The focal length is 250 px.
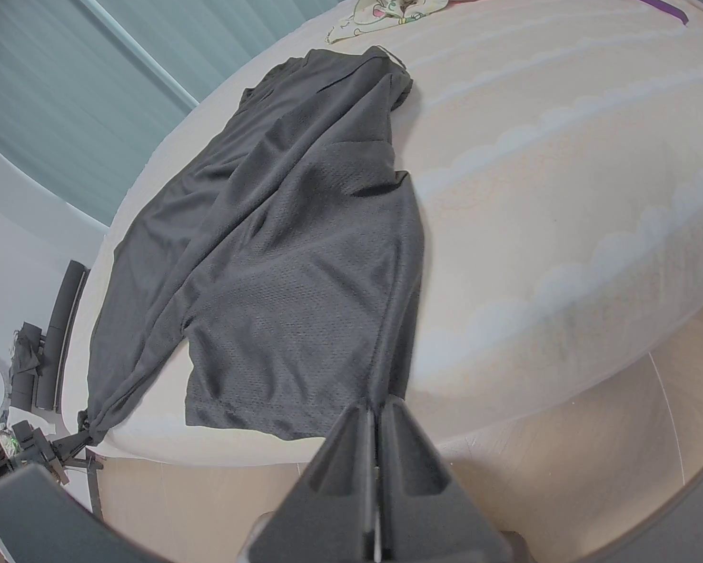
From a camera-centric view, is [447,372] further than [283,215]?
No

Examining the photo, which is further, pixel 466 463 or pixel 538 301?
pixel 466 463

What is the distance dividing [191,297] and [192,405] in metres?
0.07

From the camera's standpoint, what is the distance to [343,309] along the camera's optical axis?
0.11 meters

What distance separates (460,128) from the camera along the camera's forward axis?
0.12 meters

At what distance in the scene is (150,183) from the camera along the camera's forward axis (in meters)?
0.60

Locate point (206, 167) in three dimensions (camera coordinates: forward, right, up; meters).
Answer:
(0.277, -0.190, 0.144)

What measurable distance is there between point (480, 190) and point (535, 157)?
36mm

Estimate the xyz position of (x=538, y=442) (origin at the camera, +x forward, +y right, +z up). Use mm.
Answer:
(330, 334, -300)

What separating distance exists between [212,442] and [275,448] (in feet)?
0.19

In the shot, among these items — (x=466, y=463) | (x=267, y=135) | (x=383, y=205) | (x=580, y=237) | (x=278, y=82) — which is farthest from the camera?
(x=466, y=463)

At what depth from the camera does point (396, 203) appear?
11.3 centimetres

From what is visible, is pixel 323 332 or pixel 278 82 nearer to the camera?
pixel 323 332

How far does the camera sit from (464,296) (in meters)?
0.09

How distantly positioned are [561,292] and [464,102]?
13.5 cm

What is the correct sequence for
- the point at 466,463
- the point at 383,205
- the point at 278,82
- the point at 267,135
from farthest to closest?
the point at 466,463 > the point at 278,82 > the point at 267,135 > the point at 383,205

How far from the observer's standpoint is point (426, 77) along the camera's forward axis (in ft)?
0.53

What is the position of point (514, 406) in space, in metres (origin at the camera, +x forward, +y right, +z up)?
(0.091, 0.072, -0.057)

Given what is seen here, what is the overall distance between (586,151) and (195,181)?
39.8 centimetres

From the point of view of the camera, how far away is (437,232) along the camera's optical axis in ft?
0.35

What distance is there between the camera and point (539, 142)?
0.311ft

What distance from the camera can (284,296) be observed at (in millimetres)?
119

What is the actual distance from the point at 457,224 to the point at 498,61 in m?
0.17
